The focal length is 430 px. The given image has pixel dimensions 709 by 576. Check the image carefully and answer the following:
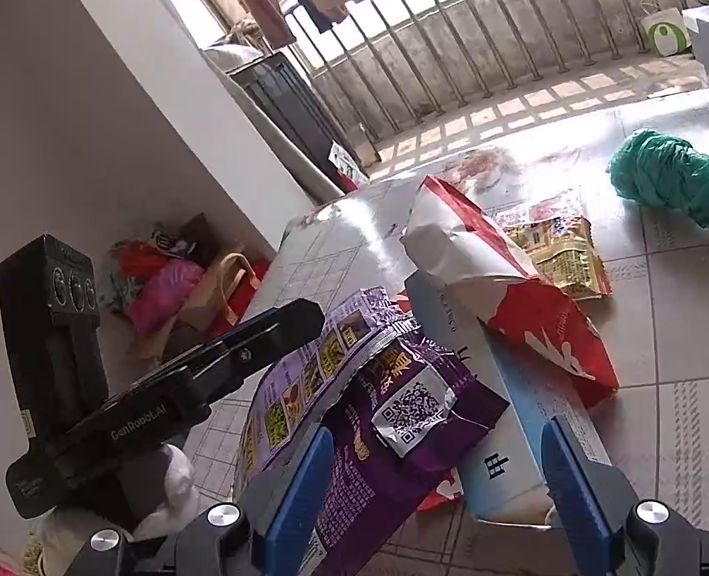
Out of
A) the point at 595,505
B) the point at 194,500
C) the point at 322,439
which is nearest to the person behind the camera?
the point at 595,505

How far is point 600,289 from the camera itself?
238mm

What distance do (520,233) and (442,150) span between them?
1.757 m

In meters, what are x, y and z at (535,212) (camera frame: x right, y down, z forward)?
(0.152, -0.067, 0.344)

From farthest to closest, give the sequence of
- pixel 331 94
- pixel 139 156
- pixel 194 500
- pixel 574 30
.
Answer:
pixel 331 94 > pixel 574 30 > pixel 139 156 > pixel 194 500

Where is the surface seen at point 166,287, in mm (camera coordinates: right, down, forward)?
(-617, -12, 1326)

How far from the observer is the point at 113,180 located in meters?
1.371

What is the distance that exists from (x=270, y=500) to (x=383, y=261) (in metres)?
0.365

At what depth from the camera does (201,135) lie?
1.291 m

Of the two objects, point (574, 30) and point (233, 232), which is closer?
point (233, 232)

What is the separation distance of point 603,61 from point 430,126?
3.388ft

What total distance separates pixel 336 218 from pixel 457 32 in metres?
1.973

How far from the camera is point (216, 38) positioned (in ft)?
7.682

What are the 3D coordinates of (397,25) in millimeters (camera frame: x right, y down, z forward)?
(169, -1462, 2085)

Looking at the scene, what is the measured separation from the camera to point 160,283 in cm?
133.0

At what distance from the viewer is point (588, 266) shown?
0.815 ft

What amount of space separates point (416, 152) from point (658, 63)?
1.300 meters

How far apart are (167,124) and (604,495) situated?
1412 mm

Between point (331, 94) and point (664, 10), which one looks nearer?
point (664, 10)

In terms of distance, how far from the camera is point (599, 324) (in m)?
0.229

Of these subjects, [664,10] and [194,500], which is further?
[664,10]

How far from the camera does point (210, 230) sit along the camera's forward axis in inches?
57.90

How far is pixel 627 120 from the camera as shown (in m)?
0.356
